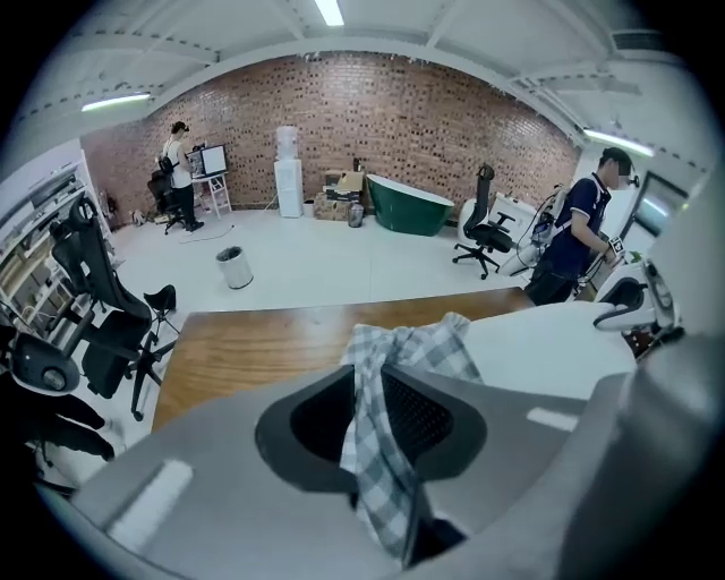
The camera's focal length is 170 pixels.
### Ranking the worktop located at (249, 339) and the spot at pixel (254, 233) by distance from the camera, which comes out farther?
The spot at pixel (254, 233)

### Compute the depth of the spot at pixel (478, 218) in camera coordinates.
174.1 cm

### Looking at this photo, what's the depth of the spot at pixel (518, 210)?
233.7 cm

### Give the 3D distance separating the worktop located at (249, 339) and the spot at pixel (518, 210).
384.9 cm

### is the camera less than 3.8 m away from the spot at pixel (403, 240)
Yes

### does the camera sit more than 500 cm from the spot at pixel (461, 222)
No

